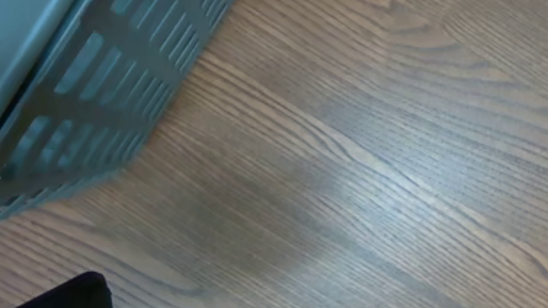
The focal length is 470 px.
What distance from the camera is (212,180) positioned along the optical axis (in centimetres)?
39.3

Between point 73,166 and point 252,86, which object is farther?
point 252,86

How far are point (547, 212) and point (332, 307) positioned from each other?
7.93 inches

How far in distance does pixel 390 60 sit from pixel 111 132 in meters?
0.230

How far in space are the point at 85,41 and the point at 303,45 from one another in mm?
242

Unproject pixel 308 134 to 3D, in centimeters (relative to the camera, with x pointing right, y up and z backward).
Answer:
(3.0, 1.6, -39.1)

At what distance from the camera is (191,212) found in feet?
1.289

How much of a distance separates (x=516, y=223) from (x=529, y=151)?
63 mm

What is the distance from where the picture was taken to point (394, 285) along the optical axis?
383 millimetres

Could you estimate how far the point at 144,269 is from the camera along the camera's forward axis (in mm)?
393

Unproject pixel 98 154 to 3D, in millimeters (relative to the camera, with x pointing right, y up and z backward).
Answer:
(-94, 0, -275)

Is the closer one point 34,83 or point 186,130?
point 34,83

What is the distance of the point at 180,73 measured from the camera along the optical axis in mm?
334

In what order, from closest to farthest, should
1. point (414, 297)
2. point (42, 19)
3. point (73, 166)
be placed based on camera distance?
point (42, 19)
point (73, 166)
point (414, 297)

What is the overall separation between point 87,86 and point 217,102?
19.5cm

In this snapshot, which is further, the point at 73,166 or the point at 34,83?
the point at 73,166

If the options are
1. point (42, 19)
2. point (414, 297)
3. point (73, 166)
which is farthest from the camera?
point (414, 297)

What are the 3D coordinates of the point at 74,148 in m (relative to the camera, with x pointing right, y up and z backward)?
(-0.090, 0.003, -0.234)

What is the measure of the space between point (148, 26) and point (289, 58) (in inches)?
7.23

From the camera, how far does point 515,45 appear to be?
38.5 cm

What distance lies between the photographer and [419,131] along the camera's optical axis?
38.6 cm

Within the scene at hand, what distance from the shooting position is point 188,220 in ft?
1.288

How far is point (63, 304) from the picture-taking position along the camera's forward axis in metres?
0.086
